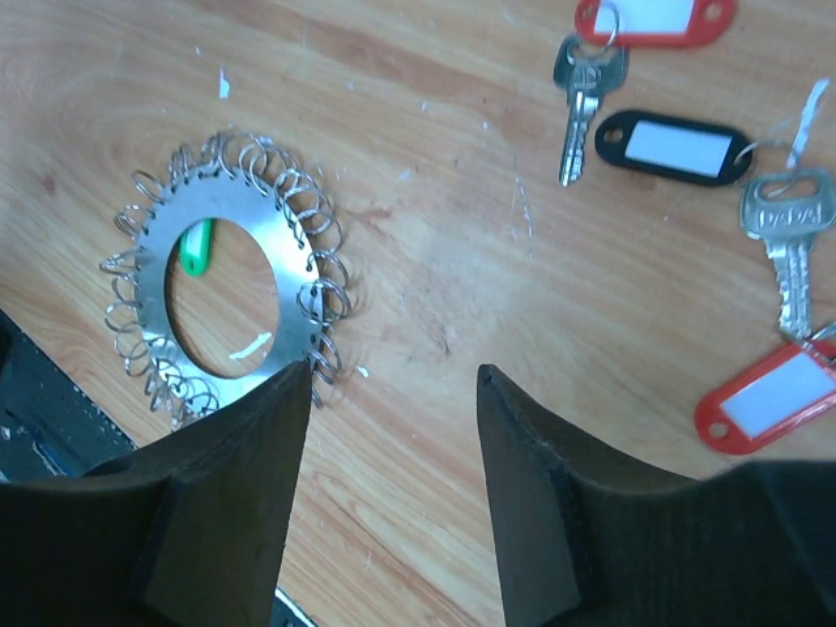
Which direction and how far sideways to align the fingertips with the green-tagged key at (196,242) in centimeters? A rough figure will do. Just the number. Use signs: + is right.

-11

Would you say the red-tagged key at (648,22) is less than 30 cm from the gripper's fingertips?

yep

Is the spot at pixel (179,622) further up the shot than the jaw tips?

nope

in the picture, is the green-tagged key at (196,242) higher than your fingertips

yep

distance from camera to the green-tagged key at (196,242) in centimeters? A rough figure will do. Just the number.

28

